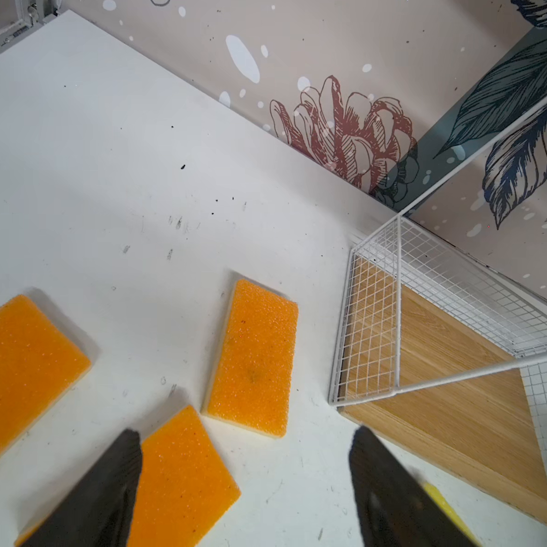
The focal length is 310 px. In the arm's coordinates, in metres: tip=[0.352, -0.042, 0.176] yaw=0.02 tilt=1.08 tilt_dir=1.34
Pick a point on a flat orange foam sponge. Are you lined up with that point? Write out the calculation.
Flat orange foam sponge: at (186, 472)
Spot straight below the gripper: (143, 461)
Error right in the picture ≈ 0.028 m
Error up in the picture ≈ -0.007 m
Picture right, in the arm's axes = (cos(yaw), sin(yaw)) = (cos(0.02), sin(0.02)) = (1.000, 0.020)
Picture up, in the arm's axes = (-sin(yaw), cos(yaw)) = (-0.020, 1.000)
Move = error right × picture right + error up × picture up = 0.028 × (1.000, 0.020) + (-0.007) × (-0.020, 1.000) = (0.028, -0.006) m
Target = tip + move = (0.352, -0.042) + (0.028, -0.006) = (0.380, -0.048) m
Length of the move = √(0.028² + (-0.006)²) = 0.029 m
Lined up (within 0.02 m)? 0.029 ≥ 0.02, so no
